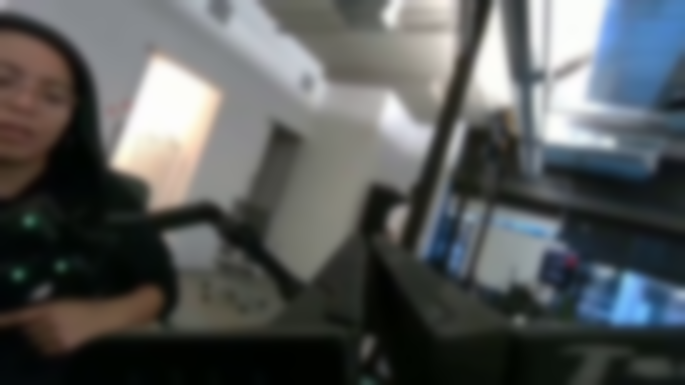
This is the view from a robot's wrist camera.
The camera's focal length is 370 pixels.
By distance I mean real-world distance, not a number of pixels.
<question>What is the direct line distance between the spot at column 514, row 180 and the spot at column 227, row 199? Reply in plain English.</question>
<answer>3.34m or so.</answer>
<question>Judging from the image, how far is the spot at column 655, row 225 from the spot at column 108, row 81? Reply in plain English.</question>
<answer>About 5.35m.</answer>
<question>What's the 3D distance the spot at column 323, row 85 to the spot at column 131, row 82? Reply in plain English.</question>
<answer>Somewhere around 2.34m.</answer>
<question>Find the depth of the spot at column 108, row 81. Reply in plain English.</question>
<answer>Depth: 2.98m.</answer>
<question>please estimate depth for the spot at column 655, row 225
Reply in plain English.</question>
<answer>Depth: 3.70m.</answer>
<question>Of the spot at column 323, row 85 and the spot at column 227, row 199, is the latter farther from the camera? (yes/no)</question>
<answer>no</answer>
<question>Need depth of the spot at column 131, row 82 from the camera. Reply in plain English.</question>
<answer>3.11m or so.</answer>
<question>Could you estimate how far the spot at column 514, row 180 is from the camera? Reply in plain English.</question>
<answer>Approximately 4.30m.</answer>
